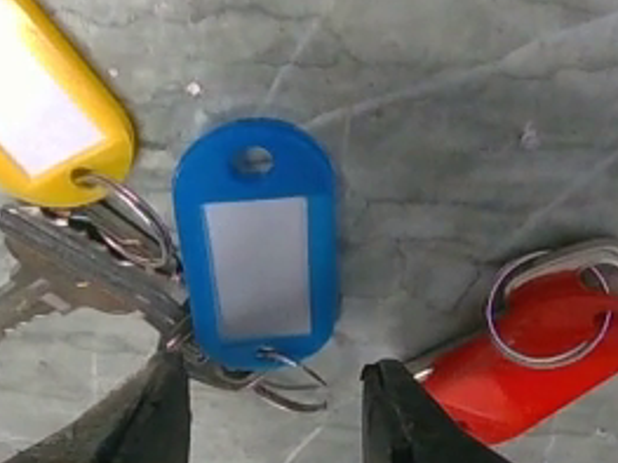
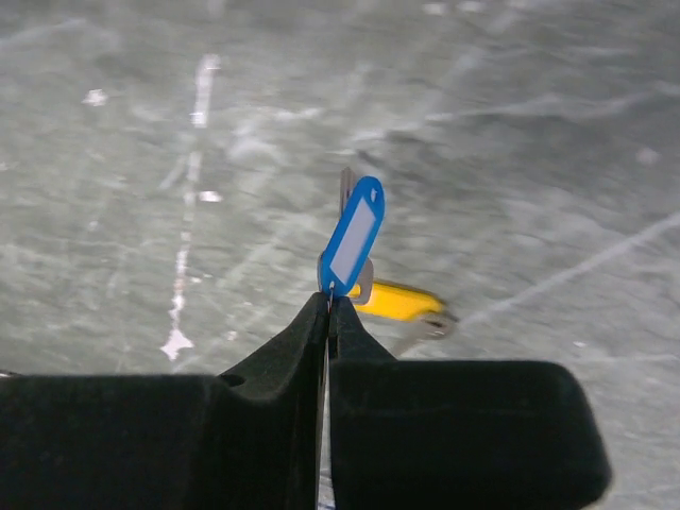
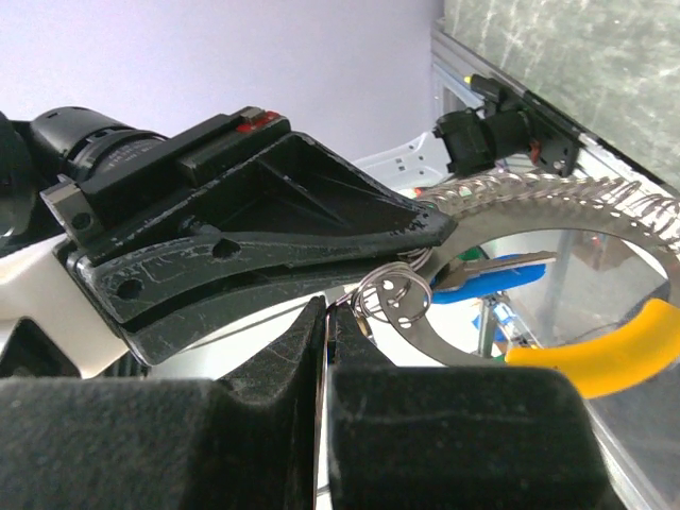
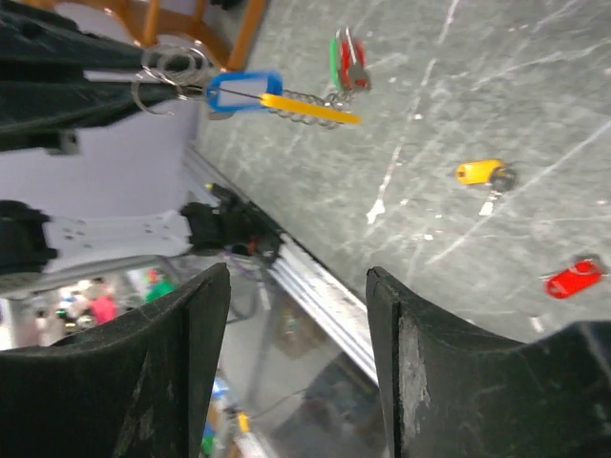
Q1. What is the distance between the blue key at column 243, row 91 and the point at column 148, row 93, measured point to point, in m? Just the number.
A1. 0.049

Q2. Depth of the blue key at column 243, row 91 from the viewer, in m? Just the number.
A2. 0.196

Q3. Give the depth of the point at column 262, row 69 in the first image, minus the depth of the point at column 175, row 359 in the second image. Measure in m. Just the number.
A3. -0.174

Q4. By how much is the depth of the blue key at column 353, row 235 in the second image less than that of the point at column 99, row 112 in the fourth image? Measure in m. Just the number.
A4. 0.043

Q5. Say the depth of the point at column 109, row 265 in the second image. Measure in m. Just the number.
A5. 0.236

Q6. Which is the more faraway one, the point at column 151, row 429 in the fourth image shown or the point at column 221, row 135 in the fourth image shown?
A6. point at column 221, row 135 in the fourth image shown

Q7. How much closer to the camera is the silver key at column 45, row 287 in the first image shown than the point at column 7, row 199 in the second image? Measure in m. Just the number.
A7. 0.066

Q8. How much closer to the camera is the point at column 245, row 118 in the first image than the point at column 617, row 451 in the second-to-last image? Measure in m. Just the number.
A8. 0.588

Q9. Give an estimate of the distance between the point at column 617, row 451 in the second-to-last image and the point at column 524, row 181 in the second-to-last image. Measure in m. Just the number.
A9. 0.758

